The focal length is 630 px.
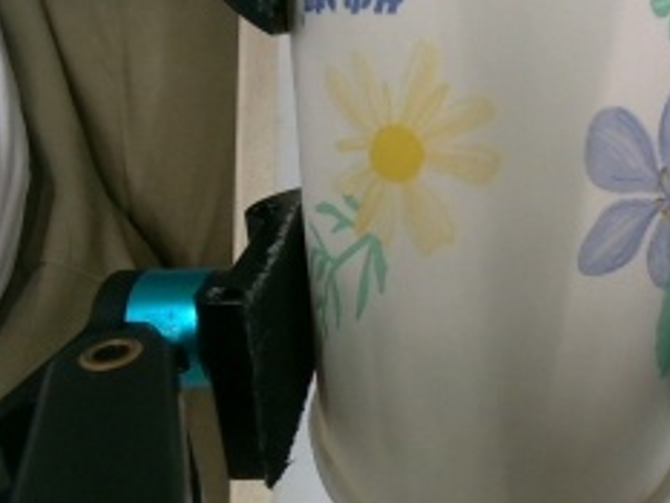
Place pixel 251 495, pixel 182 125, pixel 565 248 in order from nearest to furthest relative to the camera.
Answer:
pixel 565 248 < pixel 251 495 < pixel 182 125

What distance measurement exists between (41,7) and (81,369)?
0.334m

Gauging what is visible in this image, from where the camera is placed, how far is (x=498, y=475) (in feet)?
0.251

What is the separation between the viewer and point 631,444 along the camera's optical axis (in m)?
0.077

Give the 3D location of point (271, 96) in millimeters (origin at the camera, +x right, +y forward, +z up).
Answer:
(-21, 224, 54)

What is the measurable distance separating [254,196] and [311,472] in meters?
0.090

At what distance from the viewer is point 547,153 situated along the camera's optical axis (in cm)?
6.5

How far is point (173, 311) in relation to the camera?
0.078 m

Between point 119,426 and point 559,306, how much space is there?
0.156ft

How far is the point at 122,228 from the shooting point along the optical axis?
336 mm

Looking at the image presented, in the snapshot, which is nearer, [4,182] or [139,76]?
[4,182]

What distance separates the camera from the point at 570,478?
0.076 metres

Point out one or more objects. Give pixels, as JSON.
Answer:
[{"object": "flowered cup", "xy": [496, 139]}]

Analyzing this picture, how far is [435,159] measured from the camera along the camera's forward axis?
0.225 ft

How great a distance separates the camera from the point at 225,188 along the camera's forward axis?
33.8 cm

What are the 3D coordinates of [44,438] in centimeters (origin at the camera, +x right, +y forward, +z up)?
(-2.6, 6.1, -1.7)

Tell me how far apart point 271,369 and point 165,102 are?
286mm
